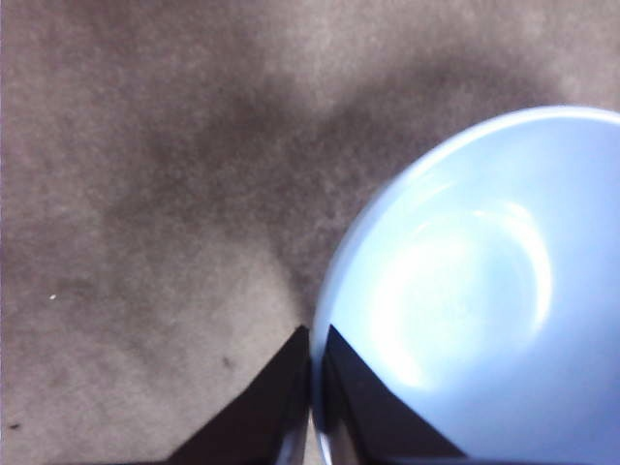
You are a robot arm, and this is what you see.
(1) please estimate depth for the spot at pixel (x=139, y=407)
A rough figure will do.
Solution: 6 inches, roughly.
(2) Could you estimate how far the spot at pixel (x=537, y=187) is from the camera? A rough figure will do.
Solution: It's roughly 6 inches from the lens.
(3) At what distance from the camera does the spot at pixel (x=11, y=379) appear? A rough figure will do.
Solution: About 6 inches from the camera.
